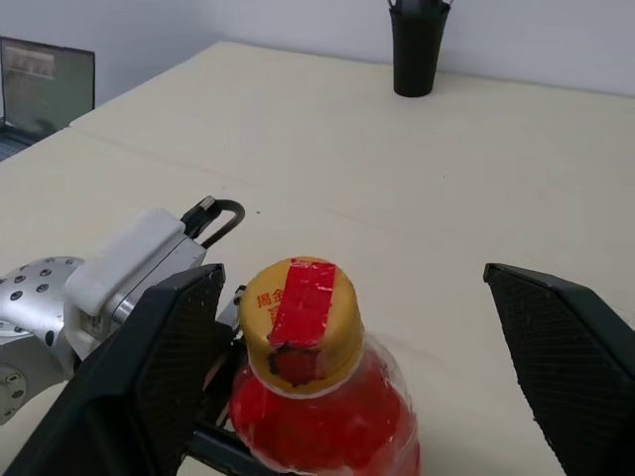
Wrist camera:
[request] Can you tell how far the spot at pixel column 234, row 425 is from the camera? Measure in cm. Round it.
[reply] Maybe 13 cm.
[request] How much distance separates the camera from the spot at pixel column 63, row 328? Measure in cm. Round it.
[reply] 19 cm or so.
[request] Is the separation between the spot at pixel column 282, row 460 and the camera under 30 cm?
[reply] yes
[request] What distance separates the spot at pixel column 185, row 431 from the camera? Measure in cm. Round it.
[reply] Somewhere near 7 cm.
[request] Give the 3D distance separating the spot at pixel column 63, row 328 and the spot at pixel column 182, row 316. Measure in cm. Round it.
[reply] Close to 15 cm.
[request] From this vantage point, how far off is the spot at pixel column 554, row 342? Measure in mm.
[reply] I'd say 76 mm.
